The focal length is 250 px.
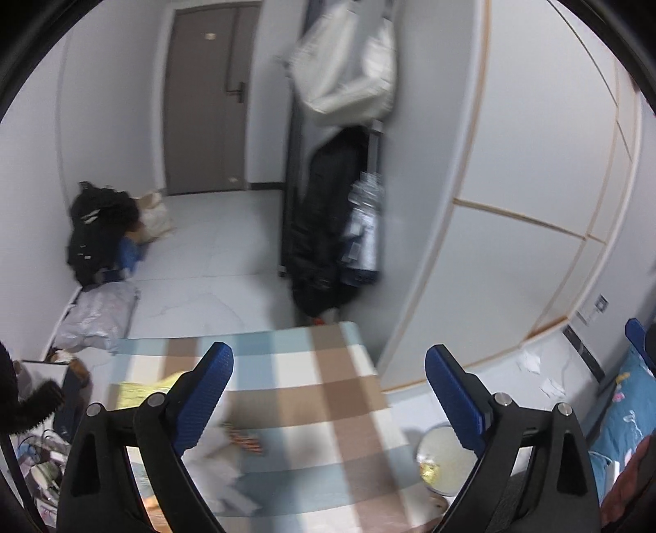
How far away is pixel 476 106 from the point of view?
0.23 meters

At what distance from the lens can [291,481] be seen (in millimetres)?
226

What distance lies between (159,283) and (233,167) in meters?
1.48

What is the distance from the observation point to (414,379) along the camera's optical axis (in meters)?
0.66

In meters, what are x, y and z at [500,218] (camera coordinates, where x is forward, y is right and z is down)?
(0.359, 0.305, -0.107)

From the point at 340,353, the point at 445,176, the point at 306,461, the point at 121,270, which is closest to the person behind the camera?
the point at 306,461

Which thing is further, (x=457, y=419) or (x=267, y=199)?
(x=267, y=199)

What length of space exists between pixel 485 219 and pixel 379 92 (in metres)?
0.28

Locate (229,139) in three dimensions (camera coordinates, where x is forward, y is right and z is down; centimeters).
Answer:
(189.9, -87.3, -126.0)

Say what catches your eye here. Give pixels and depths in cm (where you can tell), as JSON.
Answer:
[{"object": "beige bag", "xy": [153, 213], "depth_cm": 121.8}, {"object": "pale tiled floor", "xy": [213, 262], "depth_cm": 124.6}, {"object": "checkered tablecloth", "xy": [311, 393], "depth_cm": 33.0}, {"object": "black bag", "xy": [96, 230]}, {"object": "grey-brown door", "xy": [205, 98], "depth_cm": 158.6}, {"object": "whitish tote", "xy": [345, 65], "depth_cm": 33.3}]

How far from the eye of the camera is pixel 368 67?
31.8 cm

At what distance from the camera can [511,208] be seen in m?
0.35

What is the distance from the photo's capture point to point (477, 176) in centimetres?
29.9

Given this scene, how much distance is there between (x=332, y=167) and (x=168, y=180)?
7.416 feet

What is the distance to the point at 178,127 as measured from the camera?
1670 mm

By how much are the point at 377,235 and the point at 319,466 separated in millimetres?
397

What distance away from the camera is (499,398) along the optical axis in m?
0.06

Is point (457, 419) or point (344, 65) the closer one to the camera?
point (457, 419)
